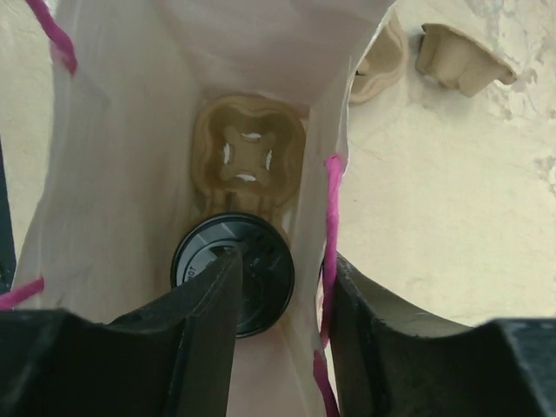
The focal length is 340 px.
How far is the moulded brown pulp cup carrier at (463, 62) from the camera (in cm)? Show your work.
Physical span ≈ 5.8 cm
Edge pixels: (448, 87), (476, 41)
Span in pixels = √((476 − 448)² + (87 − 41)²) = 54 px
Depth = focal length × physical span / span in pixels = 340 × 5.8 / 54 = 36.5 cm
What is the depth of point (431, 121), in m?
0.435
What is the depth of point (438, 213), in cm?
44.5
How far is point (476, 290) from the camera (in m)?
0.468
